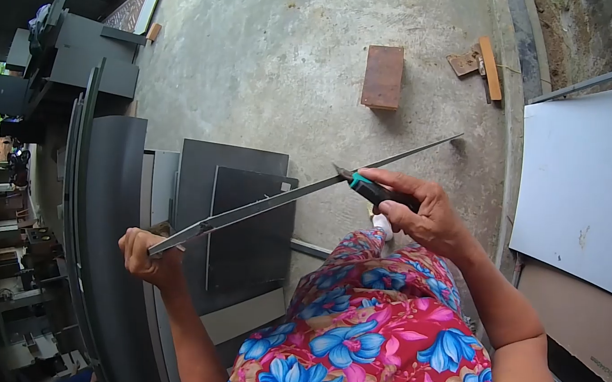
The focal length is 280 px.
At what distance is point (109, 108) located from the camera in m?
1.894

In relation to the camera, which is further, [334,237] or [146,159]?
[334,237]

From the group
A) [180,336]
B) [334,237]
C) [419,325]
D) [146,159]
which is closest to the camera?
[419,325]

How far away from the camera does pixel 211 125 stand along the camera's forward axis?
1576mm

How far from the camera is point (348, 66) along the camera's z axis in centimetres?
125.7

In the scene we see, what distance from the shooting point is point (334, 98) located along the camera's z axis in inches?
50.91

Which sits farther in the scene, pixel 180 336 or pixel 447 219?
pixel 180 336

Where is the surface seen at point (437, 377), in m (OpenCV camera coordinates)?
(0.112, 0.166, 0.183)

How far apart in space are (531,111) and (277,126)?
3.965ft

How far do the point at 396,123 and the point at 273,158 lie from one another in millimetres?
602

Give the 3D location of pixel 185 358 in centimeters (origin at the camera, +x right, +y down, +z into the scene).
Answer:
(-18.0, 24.2, 32.3)

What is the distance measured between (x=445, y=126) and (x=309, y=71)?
2.374 feet

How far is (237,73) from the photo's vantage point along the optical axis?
1514 millimetres

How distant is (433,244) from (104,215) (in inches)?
35.38

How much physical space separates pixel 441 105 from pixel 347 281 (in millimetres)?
1026

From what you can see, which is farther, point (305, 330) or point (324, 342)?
point (305, 330)

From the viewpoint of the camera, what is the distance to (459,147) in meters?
1.074

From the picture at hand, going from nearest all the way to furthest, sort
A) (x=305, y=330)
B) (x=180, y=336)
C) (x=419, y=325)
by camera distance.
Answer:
(x=419, y=325), (x=305, y=330), (x=180, y=336)

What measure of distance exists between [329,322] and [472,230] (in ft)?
3.464

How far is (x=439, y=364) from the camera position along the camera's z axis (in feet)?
0.645

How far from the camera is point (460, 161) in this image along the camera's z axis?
42.25 inches

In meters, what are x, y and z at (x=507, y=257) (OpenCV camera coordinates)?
(0.794, 0.268, 0.869)

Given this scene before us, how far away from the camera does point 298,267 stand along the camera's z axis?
4.523 ft
